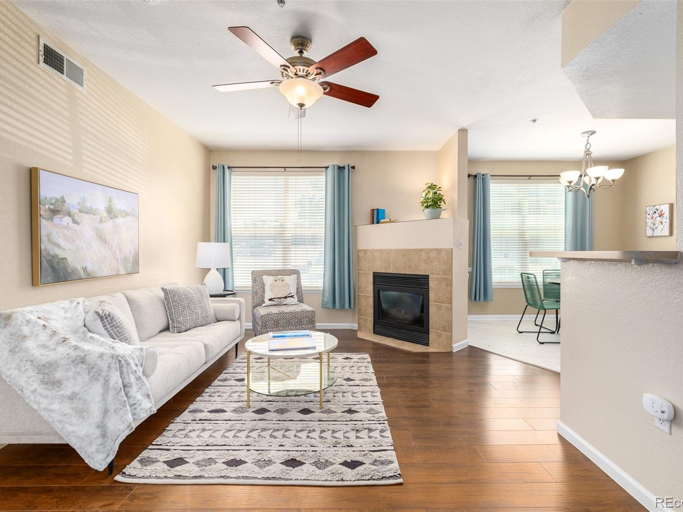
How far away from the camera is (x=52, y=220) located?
8.13ft

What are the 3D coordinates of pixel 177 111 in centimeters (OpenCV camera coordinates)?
(-180, -158, 396)

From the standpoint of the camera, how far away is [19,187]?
2297mm

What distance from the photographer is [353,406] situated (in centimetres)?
267

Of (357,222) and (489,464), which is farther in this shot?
(357,222)

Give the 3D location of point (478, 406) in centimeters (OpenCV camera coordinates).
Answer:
(105, 115, 271)

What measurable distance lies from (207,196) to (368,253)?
101 inches

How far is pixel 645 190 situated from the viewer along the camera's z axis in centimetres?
567

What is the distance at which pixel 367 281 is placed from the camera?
5.19 meters

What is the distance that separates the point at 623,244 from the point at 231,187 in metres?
6.61

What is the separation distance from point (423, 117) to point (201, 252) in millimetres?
3159

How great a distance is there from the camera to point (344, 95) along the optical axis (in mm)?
2733

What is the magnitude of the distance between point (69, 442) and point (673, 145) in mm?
7562

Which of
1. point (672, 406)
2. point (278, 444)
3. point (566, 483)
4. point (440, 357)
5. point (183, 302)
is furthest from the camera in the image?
point (440, 357)

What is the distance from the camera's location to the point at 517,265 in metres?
6.18

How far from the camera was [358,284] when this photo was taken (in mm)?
5375

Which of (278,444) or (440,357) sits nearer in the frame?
(278,444)

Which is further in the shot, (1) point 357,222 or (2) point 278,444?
(1) point 357,222

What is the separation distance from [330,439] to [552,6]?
9.88 feet

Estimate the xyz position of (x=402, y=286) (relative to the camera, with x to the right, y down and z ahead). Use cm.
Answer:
(81, 41, 473)

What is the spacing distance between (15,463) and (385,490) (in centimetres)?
203

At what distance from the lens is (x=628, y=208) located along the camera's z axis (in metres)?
6.01

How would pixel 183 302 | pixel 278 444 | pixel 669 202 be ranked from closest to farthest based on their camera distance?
1. pixel 278 444
2. pixel 183 302
3. pixel 669 202
